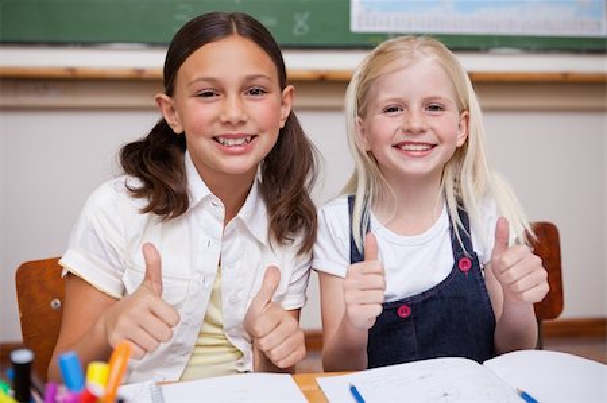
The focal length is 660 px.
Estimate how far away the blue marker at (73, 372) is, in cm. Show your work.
Edge pixels: (66, 352), (77, 392)
Real size across the line of sight ≈ 3.1 cm
Size in pixels = √((77 - 66)² + (392 - 352)²) = 41 px
Distance from the camera = focal length · real size / size in pixels = 660 · 3.1 / 41 = 49.9 cm
